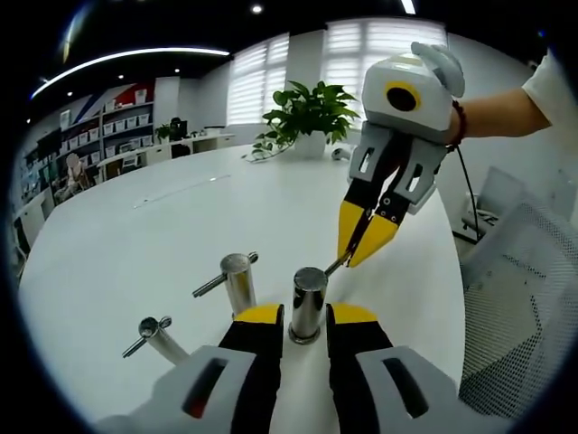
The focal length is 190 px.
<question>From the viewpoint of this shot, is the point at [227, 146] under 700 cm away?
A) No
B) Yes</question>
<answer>B</answer>
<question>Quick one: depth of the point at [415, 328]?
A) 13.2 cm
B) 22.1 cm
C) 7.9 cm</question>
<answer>A</answer>
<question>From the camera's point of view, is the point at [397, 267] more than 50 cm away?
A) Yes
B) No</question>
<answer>B</answer>
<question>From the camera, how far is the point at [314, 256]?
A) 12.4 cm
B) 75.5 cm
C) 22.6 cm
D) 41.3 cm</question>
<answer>C</answer>
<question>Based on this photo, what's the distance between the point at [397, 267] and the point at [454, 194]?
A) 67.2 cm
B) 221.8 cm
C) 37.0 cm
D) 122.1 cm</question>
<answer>B</answer>
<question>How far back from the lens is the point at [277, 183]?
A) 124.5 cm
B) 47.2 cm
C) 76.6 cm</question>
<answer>B</answer>
